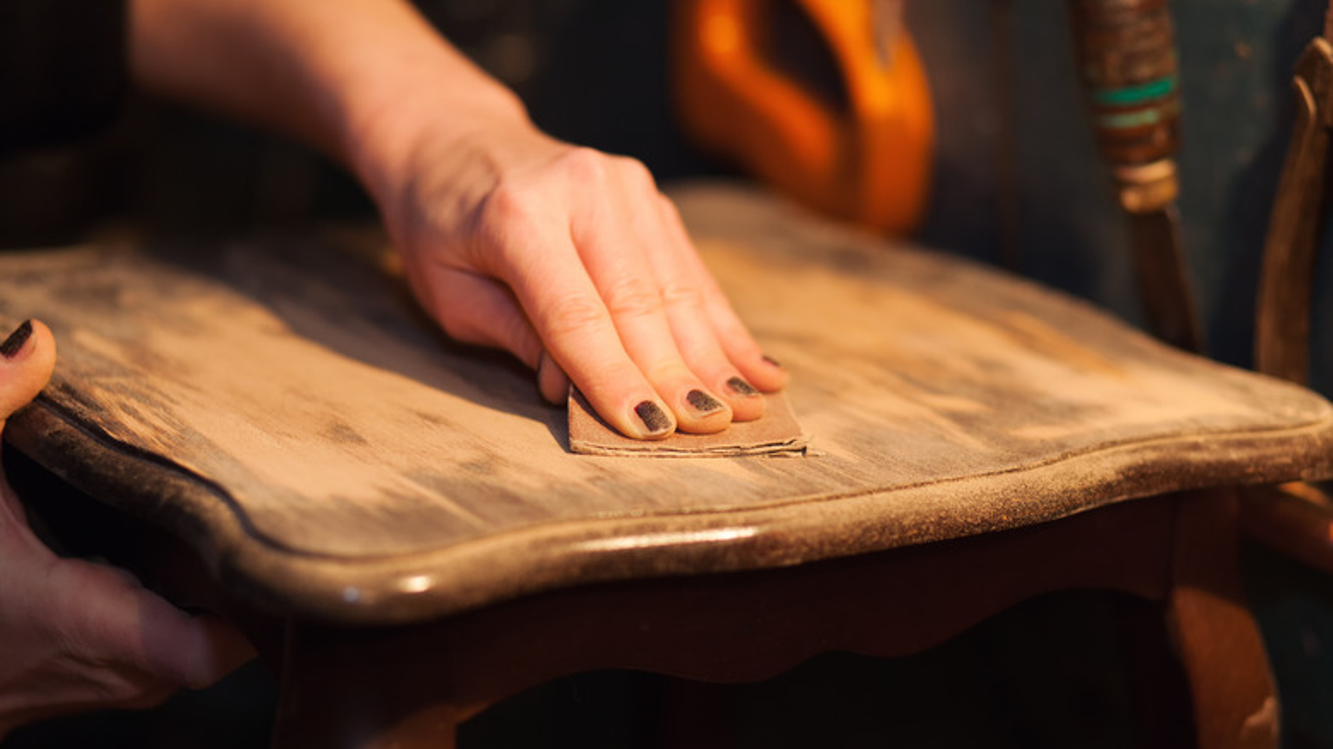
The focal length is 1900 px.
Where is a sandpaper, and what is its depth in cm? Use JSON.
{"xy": [691, 445], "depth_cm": 67.0}
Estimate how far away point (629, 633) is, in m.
0.63
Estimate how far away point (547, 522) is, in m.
0.60
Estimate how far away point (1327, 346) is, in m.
0.80
